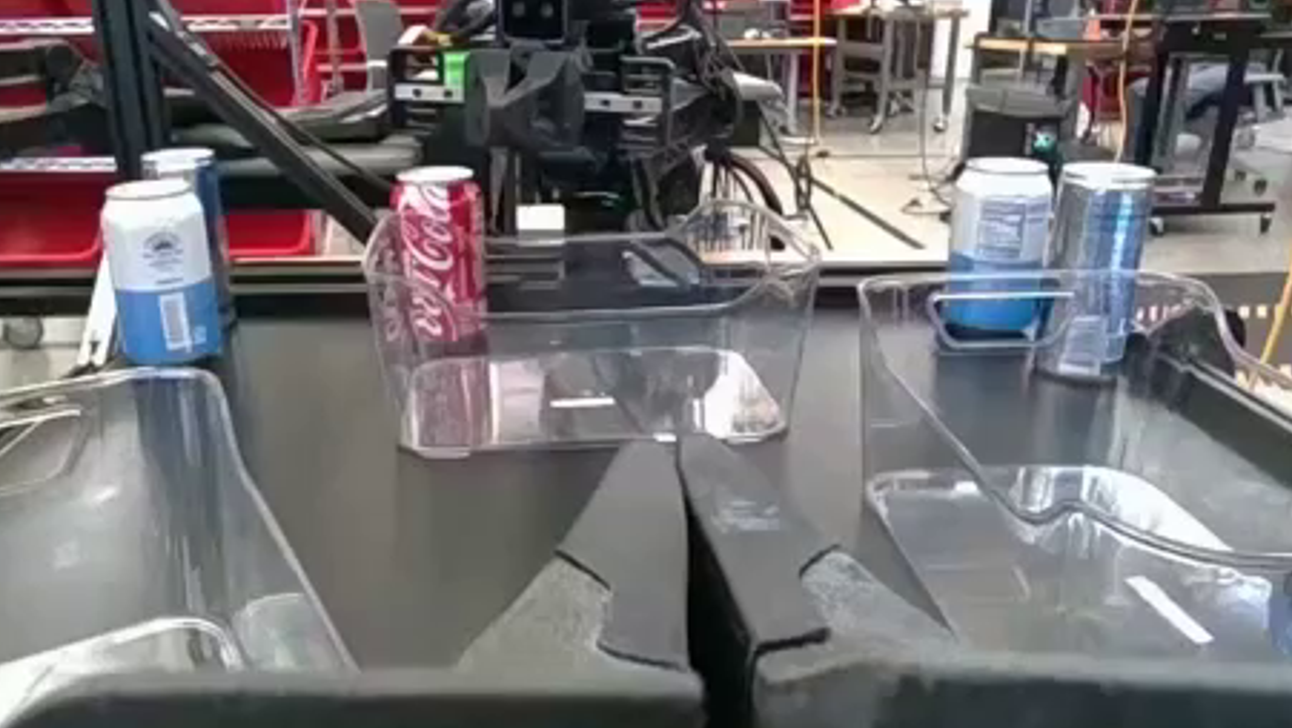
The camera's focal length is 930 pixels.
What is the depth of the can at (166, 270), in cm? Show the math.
Real size ≈ 6.2 cm
Edges: (114, 279), (210, 264)
Size in pixels = √((210 − 114)² + (279 − 264)²) = 97 px
Distance = focal length × real size ÷ size in pixels = 930 × 6.2 ÷ 97 = 59.4 cm
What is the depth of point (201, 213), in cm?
64.1
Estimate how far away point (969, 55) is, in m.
4.68
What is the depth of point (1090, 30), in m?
4.38
